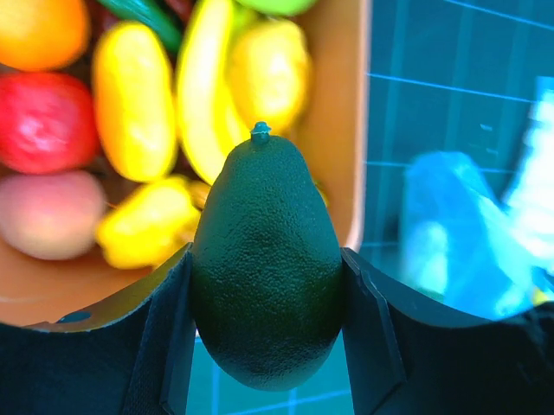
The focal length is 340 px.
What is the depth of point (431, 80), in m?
0.447
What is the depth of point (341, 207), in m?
0.256
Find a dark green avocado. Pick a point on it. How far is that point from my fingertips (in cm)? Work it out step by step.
Where the fingertips would meet: at (270, 251), depth ≈ 14.9 cm
Dark green avocado: at (268, 290), depth ≈ 10.5 cm
Ahead = object depth − fingertip depth = 10.5 − 14.9 = -4.4 cm
Right of the fingertips ≈ 0.1 cm
Down from the fingertips ≈ 0.7 cm
Straight-line distance = √(ahead² + right² + down²) = √((-4.4)² + 0.1² + 0.7²) = 4.5 cm
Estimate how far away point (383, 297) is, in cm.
8.4
